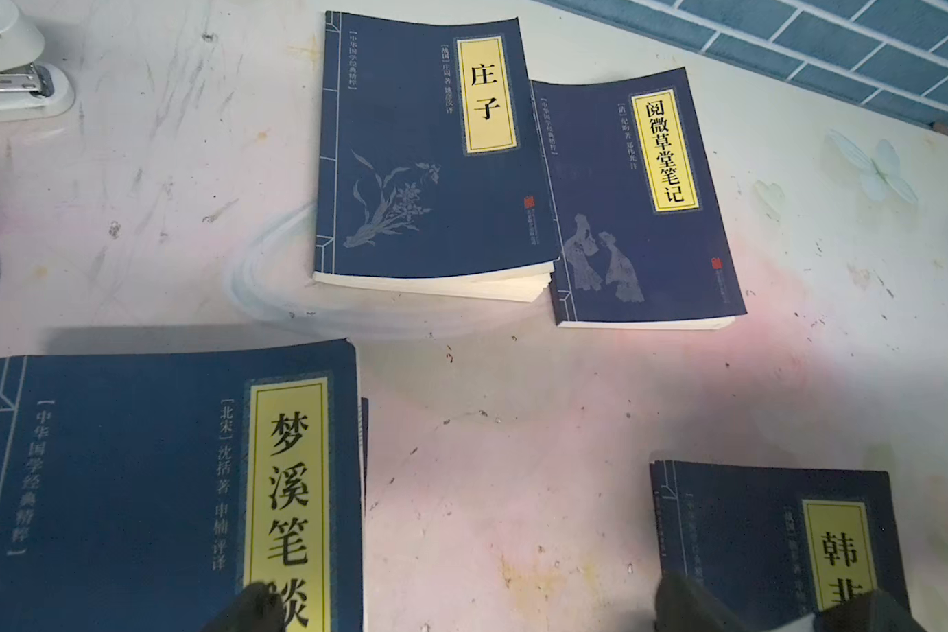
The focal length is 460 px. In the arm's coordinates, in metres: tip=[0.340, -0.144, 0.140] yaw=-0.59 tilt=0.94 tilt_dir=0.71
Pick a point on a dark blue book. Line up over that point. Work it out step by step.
Dark blue book: pixel (645, 267)
Where the gripper would land: (373, 563)
Gap right in the image ~ 0.164 m
Gap up in the image ~ 0.161 m
Image right, in the arm's axes = (cos(yaw), sin(yaw)) = (cos(-0.59), sin(-0.59)) = (0.831, -0.556)
Image up, in the arm's axes = (-sin(yaw), cos(yaw)) = (0.556, 0.831)
Move = gap right * image right + gap up * image up = 0.164 * (0.831, -0.556) + 0.161 * (0.556, 0.831) = (0.226, 0.043) m
New position = tip + move = (0.340, -0.144) + (0.226, 0.043) = (0.566, -0.101) m
Distance to move = sqrt(0.226**2 + 0.043**2) = 0.230 m
Lined up to begin with (within 0.02 m)? 0.230 >= 0.02, so no
